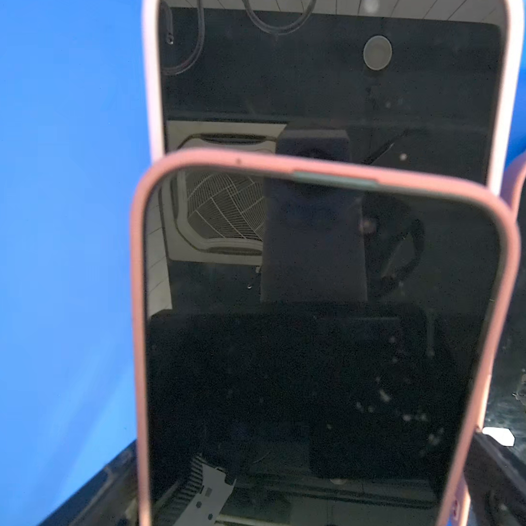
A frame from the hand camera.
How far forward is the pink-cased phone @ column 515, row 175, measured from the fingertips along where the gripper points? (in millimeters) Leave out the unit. 41
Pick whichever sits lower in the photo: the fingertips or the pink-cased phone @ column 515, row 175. the fingertips
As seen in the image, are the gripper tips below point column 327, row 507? no
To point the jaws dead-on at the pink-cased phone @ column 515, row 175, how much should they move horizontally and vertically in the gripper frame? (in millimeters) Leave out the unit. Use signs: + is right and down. (68, -64)
